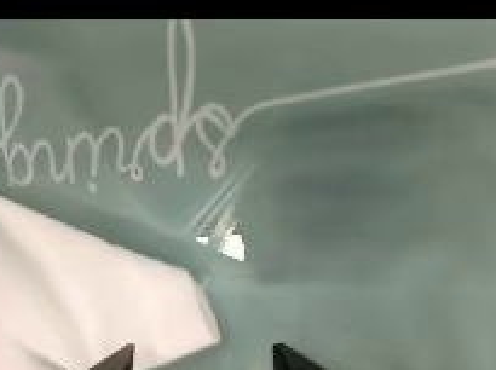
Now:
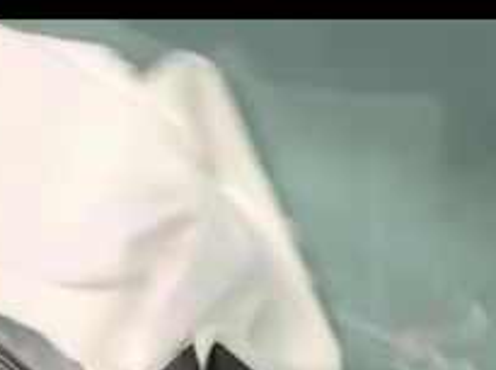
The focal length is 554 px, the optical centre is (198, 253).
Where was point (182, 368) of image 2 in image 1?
on the gripper
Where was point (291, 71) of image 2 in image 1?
out of view
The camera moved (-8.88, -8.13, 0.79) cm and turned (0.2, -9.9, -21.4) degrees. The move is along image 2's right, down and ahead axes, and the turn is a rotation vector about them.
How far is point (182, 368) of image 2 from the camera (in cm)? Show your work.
Match in image 1: it moves with the camera, so can't triangulate
Estimated depth ≈ 16.8 cm
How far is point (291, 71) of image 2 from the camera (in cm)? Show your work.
Match in image 1: out of view, so can't triangulate
Estimated depth ≈ 19.1 cm
